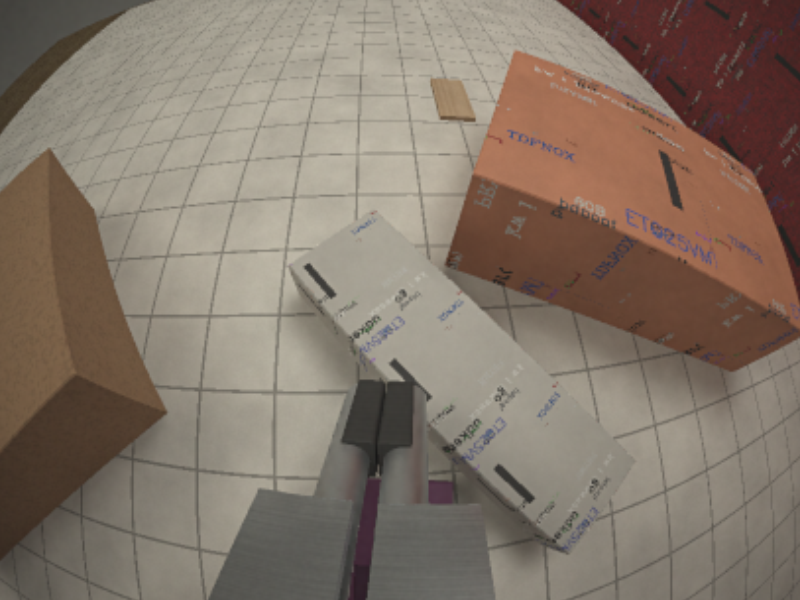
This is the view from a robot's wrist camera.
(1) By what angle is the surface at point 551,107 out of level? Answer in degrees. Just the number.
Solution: 0
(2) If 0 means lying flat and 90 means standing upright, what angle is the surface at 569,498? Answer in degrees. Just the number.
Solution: 0
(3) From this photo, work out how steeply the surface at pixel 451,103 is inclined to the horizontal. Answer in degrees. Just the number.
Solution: 0
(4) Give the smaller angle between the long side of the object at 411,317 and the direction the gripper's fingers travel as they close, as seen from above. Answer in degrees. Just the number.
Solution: 45
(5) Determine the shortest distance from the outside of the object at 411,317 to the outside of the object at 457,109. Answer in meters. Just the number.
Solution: 0.146
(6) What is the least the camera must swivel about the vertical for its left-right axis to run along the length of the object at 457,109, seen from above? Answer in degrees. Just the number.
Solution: 86
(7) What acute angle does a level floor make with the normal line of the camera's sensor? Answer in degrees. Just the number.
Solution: 63
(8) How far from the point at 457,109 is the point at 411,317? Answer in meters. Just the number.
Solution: 0.222
